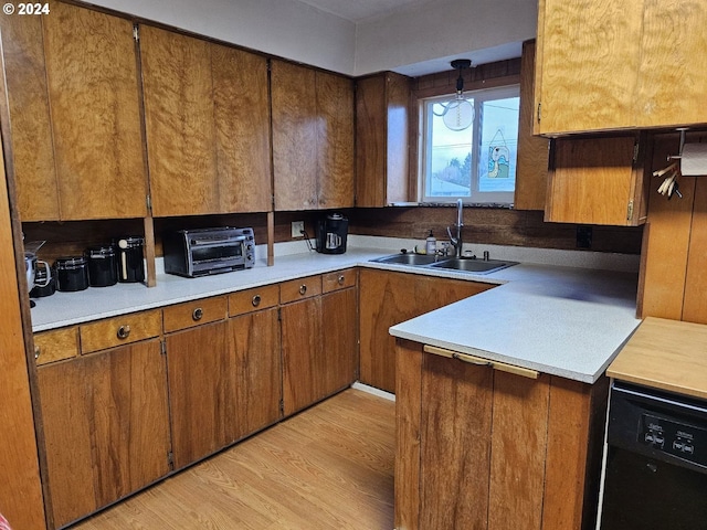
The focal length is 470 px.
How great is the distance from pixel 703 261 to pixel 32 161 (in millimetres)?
2561

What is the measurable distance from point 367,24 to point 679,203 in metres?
2.38

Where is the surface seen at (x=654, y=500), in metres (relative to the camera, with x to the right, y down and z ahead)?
(0.80, 0.63, 1.25)

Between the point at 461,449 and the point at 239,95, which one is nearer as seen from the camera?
the point at 461,449

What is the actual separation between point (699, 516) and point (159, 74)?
102 inches

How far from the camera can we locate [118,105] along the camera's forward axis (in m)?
2.12

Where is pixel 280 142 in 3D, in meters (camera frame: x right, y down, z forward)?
(-0.45, -0.75, 2.87)

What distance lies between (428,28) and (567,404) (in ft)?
8.15

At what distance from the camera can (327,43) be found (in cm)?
308

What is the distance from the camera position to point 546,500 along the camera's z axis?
4.51 feet

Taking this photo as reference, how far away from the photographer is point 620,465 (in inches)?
51.0

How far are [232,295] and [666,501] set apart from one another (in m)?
1.89

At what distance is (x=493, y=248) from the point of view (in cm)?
311

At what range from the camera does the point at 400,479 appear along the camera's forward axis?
1.72 meters

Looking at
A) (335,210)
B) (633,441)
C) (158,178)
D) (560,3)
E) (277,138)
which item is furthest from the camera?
(335,210)

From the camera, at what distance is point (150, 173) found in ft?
7.41

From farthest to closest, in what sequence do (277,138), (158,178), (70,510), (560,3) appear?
(277,138) → (158,178) → (70,510) → (560,3)

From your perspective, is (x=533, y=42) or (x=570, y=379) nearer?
(x=570, y=379)

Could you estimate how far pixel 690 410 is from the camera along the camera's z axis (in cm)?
118

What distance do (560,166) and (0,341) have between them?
180 centimetres

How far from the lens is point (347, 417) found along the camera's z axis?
9.27 feet

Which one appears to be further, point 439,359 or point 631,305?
point 631,305

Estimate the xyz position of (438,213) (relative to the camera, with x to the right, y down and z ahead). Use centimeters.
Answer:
(61, -37, 336)
